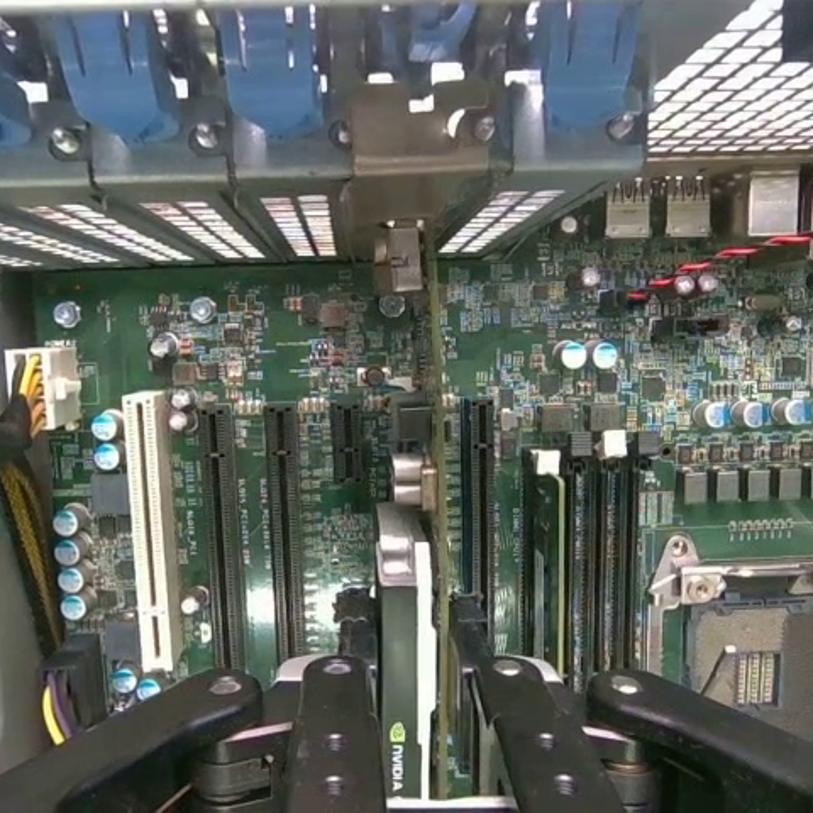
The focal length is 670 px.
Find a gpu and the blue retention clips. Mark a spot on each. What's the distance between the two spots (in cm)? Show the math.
Gpu: at (403, 629), depth ≈ 14.1 cm
Blue retention clips: at (109, 70), depth ≈ 8.2 cm
Offset in the image plane ≈ 9.7 cm
Depth offset = 14.1 - 8.2 = 5.9 cm
Total distance = √(offset in the image plane² + depth offset²) = √(9.7² + 5.9²) = 11.4 cm
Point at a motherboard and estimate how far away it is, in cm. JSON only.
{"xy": [632, 390], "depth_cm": 21.4}
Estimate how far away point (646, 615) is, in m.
0.221
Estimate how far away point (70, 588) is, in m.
0.208
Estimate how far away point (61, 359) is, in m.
0.195
